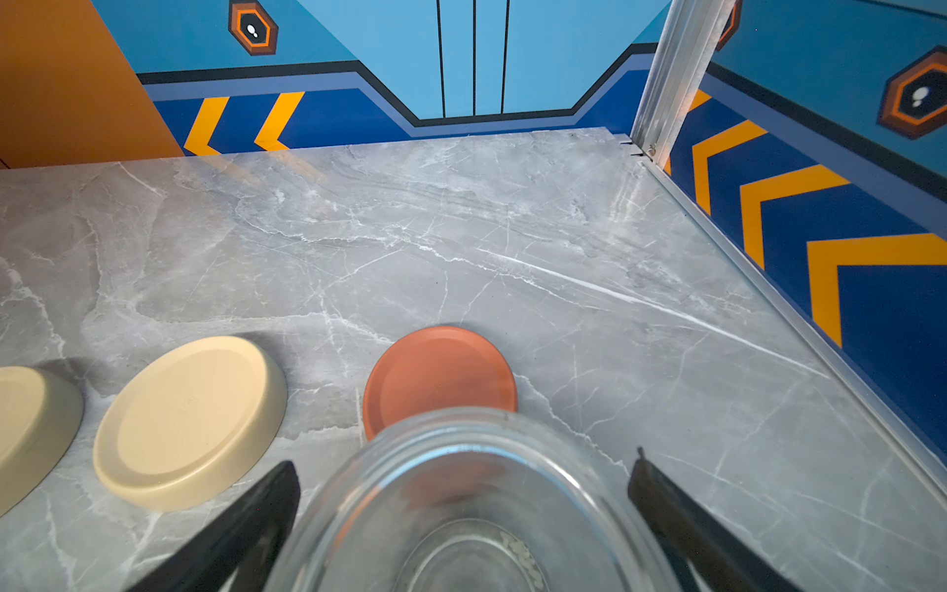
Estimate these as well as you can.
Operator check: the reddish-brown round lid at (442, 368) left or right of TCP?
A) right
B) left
B) left

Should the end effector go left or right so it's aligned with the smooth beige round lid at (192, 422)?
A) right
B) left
B) left

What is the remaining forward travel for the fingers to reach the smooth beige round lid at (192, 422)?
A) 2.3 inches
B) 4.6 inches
A) 2.3 inches

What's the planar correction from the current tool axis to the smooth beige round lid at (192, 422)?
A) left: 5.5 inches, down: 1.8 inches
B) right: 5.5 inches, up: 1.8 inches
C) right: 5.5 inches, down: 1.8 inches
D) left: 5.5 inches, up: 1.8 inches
A) left: 5.5 inches, down: 1.8 inches

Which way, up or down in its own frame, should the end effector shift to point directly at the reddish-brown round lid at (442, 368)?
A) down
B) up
A) down

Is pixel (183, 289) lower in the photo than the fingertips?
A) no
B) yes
A) no

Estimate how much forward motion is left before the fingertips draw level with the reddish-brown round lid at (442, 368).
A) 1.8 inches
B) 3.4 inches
B) 3.4 inches

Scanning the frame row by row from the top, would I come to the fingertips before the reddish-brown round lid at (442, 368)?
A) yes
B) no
B) no

